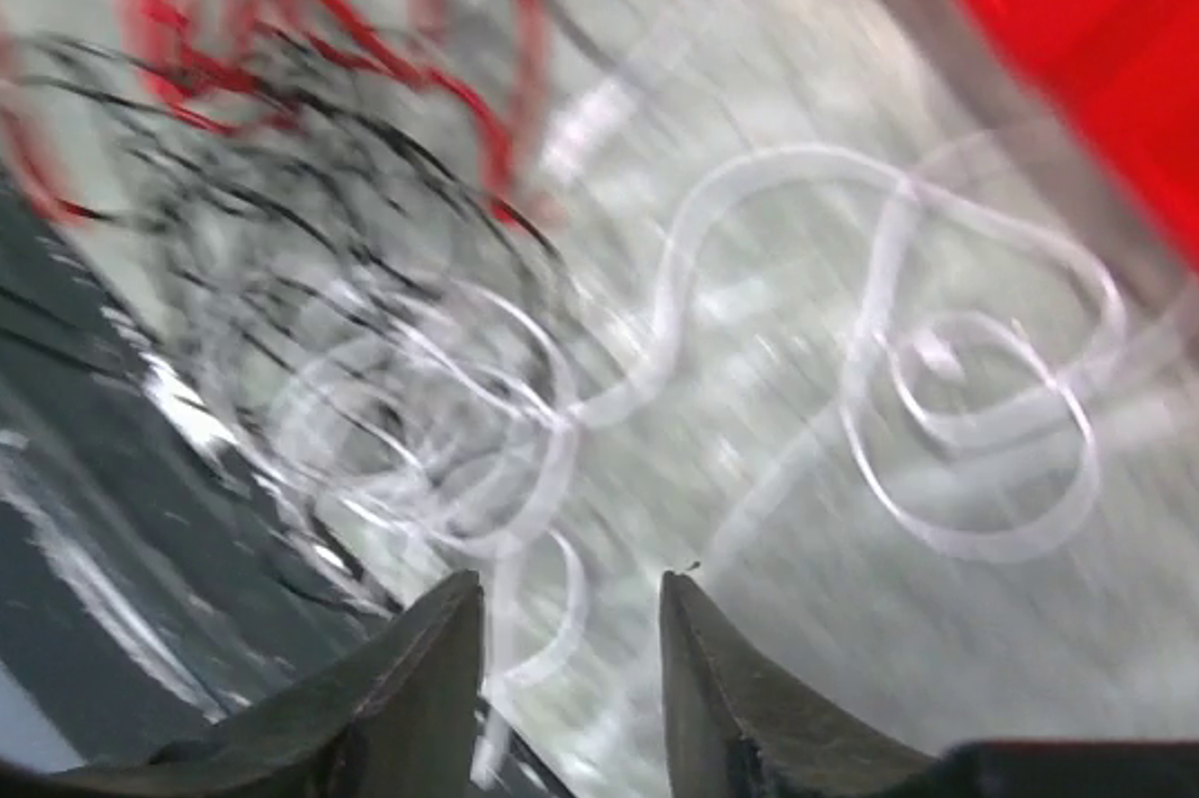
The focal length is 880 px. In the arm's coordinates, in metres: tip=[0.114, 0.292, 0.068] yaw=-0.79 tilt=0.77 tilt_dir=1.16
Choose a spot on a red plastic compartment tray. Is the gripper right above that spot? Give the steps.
Red plastic compartment tray: at (1159, 50)
Going straight down, the gripper lands at: (660, 526)
Offset right in the picture ≈ 0.083 m
Offset up in the picture ≈ 0.081 m
Picture right, in the arm's axes = (cos(yaw), sin(yaw)) = (cos(-0.79), sin(-0.79)) = (0.704, -0.710)
Picture up, in the arm's axes = (-sin(yaw), cos(yaw)) = (0.710, 0.704)
Move = offset right × picture right + offset up × picture up = 0.083 × (0.704, -0.710) + 0.081 × (0.710, 0.704) = (0.116, -0.002) m
Goal = tip + move = (0.114, 0.292) + (0.116, -0.002) = (0.230, 0.290) m
Length of the move = √(0.116² + (-0.002)²) = 0.116 m
Lined up (within 0.02 m)? 0.116 ≥ 0.02, so no
